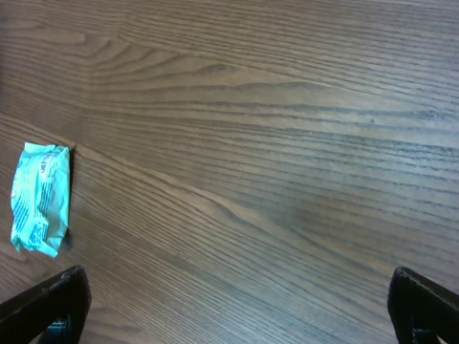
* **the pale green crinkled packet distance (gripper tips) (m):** 0.327
